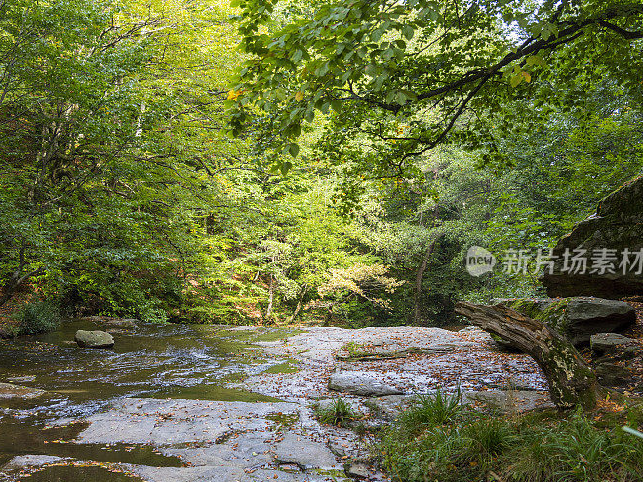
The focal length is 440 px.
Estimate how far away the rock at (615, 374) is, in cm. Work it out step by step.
Edge pixels: (595, 374), (631, 374)
Real size ≈ 40.5 cm
Apparent size = 631 - 595 = 36 px
Distance = focal length · real size / apparent size = 440 · 40.5 / 36 = 495.0 cm
